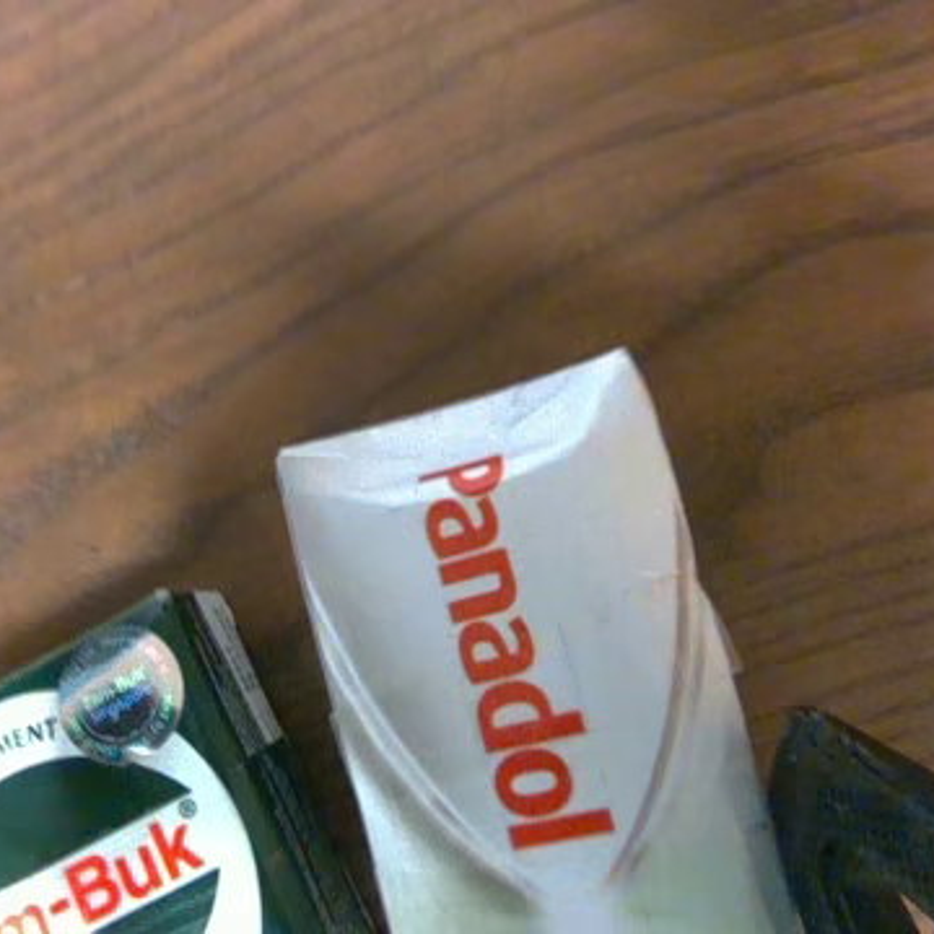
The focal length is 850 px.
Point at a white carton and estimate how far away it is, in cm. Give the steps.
Position in the image: (535, 712)
Endpoints: (342, 741), (720, 637)
Apparent span = √((720 - 342)² + (741 - 637)²) = 392 px
Real span ≈ 4.5 cm
Depth = focal length · real span / apparent span = 850 · 4.5 / 392 = 9.8 cm
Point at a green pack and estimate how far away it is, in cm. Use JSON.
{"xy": [167, 841], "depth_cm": 10.5}
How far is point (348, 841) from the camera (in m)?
0.127
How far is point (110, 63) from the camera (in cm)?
15.6
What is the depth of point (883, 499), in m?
0.120
